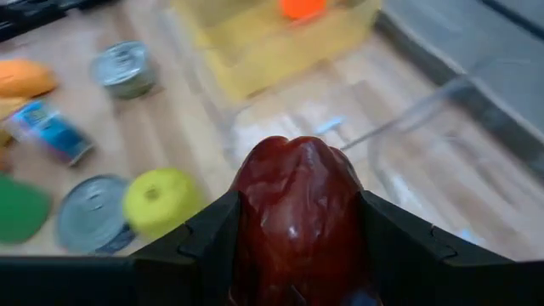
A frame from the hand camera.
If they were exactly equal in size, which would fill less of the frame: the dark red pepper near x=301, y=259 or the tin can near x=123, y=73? The tin can.
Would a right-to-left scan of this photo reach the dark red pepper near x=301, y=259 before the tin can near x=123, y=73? Yes.
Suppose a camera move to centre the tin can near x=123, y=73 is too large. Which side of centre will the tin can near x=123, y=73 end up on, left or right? Right.
